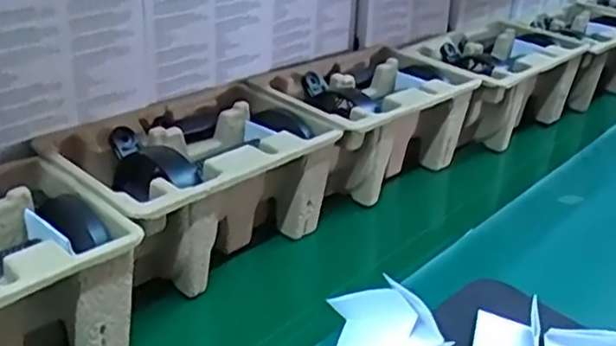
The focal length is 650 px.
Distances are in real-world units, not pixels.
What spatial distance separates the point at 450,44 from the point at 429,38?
0.029 metres

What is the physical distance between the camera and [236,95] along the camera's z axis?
632 mm

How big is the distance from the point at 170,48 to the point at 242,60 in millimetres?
91

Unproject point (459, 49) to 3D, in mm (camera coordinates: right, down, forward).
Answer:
(193, -157, 826)

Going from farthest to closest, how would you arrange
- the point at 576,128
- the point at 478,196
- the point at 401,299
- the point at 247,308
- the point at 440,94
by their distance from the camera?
1. the point at 576,128
2. the point at 478,196
3. the point at 440,94
4. the point at 247,308
5. the point at 401,299

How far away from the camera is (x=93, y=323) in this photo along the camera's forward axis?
1.401 ft

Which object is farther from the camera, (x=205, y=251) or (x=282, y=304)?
(x=282, y=304)

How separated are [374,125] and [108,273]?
0.282 metres

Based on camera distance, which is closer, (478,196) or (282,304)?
(282,304)

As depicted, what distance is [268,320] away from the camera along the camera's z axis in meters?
0.585

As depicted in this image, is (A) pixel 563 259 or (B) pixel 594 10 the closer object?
(A) pixel 563 259

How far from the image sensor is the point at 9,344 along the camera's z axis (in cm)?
41.6

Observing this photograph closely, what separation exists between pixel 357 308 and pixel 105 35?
0.297 metres

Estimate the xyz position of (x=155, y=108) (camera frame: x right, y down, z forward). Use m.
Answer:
(-0.138, -0.058, 0.587)

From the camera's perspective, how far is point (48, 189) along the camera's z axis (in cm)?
48.4

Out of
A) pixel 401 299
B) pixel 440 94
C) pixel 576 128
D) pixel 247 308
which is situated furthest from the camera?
pixel 576 128

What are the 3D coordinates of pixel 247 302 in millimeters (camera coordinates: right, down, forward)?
(-54, 116, 582)

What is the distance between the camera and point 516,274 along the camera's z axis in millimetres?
607

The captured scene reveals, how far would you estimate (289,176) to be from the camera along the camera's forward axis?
22.64 inches

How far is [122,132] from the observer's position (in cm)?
54.3

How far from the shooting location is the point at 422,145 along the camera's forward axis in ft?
2.411

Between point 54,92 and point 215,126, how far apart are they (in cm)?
14.5

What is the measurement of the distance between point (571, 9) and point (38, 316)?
94.8 centimetres
